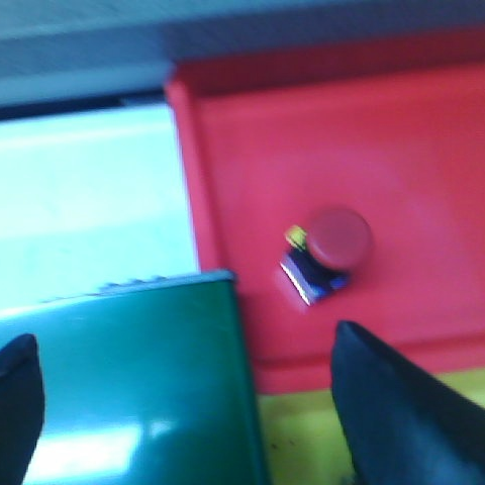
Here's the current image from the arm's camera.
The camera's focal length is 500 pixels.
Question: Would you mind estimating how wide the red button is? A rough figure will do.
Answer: About 37 millimetres.

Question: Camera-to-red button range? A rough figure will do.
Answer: About 289 millimetres.

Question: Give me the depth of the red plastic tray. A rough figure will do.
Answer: About 407 millimetres.

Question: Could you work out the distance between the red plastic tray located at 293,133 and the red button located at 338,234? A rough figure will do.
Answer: About 143 millimetres.

